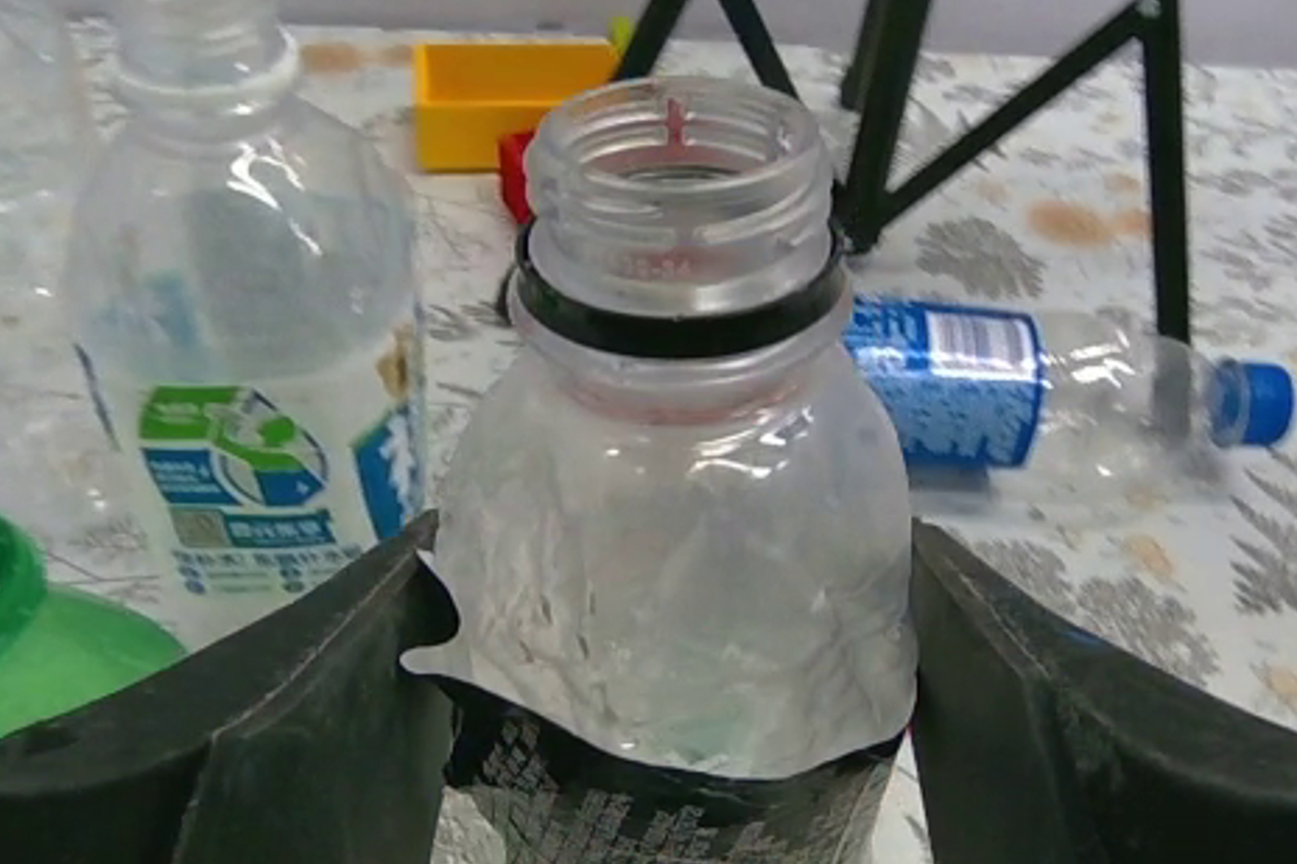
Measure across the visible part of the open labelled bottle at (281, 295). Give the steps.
Actual span ≈ 6.2 cm
Edges: (69, 312), (417, 285)
Apparent span = sqrt((417 - 69)^2 + (312 - 285)^2) = 349 px
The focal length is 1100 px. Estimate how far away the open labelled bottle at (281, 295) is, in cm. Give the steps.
Distance from the camera = focal length * actual span / apparent span = 1100 * 6.2 / 349 = 19.5 cm
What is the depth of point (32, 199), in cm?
26.9
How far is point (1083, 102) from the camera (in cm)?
61.4
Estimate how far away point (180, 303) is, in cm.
19.3
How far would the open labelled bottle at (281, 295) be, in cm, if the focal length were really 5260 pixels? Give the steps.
Distance from the camera = focal length * actual span / apparent span = 5260 * 6.2 / 349 = 93.4 cm
